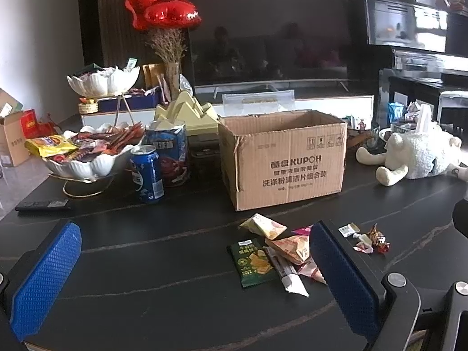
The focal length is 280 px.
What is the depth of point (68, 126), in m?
2.865
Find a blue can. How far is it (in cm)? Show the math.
Position in the image: (147, 175)
Edges: (133, 176), (160, 172)
Apparent size = sqrt((160 - 133)^2 + (176 - 172)^2) = 27 px
True size ≈ 5.7 cm
Distance from the camera = focal length * true size / apparent size = 280 * 5.7 / 27 = 59.1 cm
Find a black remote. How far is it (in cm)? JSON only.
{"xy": [43, 206], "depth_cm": 55.7}
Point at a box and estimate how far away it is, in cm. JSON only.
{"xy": [284, 159], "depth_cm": 47.3}
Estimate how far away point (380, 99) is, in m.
1.544
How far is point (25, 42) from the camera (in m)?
2.416
